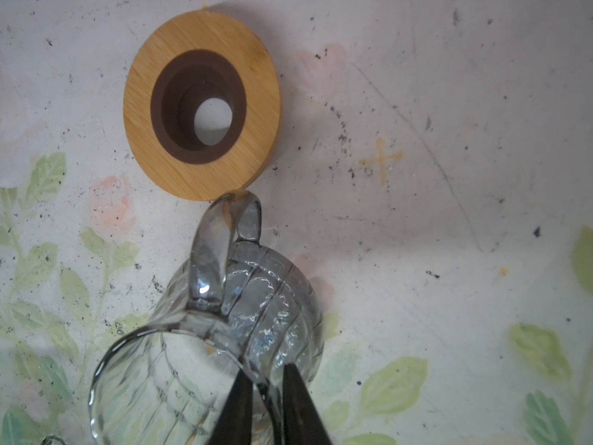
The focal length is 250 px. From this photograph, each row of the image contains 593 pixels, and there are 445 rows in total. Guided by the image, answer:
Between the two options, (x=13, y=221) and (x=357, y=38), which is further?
(x=13, y=221)

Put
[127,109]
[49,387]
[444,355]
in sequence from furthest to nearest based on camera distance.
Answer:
[49,387] > [444,355] > [127,109]

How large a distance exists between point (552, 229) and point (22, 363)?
1.371 feet

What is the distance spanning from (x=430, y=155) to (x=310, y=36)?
102mm

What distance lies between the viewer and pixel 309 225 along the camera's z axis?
0.172m

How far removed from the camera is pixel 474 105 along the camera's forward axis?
16.3 cm

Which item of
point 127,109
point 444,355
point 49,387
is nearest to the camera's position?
point 127,109

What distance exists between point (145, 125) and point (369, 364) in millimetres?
210

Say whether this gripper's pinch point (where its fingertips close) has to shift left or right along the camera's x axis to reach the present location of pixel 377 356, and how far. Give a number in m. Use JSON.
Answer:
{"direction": "right", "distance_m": 0.066}

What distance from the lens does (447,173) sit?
16.5cm

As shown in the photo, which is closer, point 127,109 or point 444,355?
point 127,109

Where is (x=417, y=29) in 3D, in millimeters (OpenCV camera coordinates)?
(69, -105, 162)

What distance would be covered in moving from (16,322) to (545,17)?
0.430m

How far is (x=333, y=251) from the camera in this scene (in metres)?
0.172

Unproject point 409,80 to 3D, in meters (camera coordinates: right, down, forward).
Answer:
(0.066, -0.079, 0.164)

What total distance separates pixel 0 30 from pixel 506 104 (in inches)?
14.25

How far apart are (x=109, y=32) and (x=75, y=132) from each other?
7.4 cm

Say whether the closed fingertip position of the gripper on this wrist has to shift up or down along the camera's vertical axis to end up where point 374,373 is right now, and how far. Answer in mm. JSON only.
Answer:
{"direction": "down", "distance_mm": 42}

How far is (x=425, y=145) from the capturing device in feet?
0.542

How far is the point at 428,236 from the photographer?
16.8 cm

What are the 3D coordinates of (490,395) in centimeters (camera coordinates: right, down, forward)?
(12.3, 10.4, 17.1)

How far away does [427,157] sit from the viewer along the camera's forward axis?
0.165 metres

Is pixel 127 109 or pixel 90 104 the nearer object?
pixel 127 109

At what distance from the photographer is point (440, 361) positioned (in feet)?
0.563

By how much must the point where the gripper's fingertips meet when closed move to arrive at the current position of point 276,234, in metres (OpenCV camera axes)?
(-0.003, -0.047, 0.083)

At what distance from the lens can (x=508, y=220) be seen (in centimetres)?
16.5

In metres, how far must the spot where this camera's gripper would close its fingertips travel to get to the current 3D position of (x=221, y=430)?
0.034
